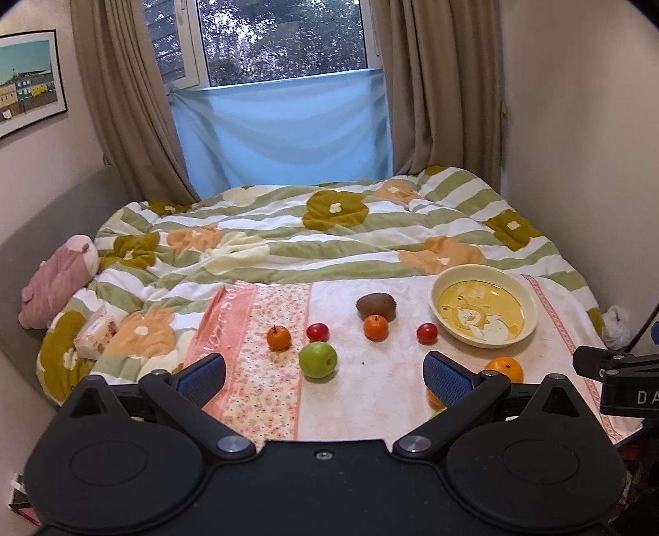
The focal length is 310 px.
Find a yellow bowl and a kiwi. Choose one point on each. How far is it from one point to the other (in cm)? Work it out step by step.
Yellow bowl: pixel (465, 272), depth ≈ 54.5 cm
Kiwi: pixel (381, 304), depth ≈ 49.8 cm
Offset across the image ≈ 18.5 cm
Depth offset = 54.5 − 49.8 = 4.7 cm
Straight-line distance = √(offset across the image² + depth offset²) = √(18.5² + 4.7²) = 19.1 cm
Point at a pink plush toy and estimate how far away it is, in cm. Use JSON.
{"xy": [72, 266], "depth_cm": 80.7}
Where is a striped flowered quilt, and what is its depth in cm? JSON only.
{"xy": [165, 257], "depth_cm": 106.3}
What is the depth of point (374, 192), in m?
1.306
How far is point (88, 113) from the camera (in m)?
1.119
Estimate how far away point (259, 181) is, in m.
1.645
